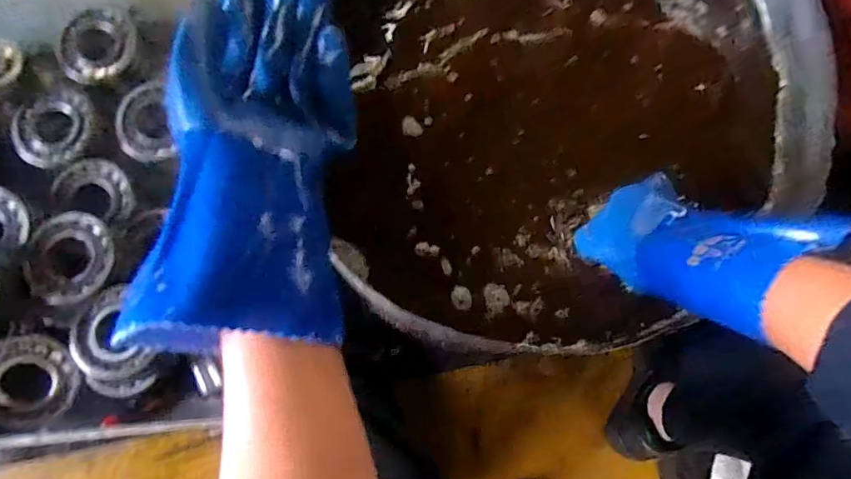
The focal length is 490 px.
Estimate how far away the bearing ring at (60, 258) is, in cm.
61.4
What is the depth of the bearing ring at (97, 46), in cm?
69.3
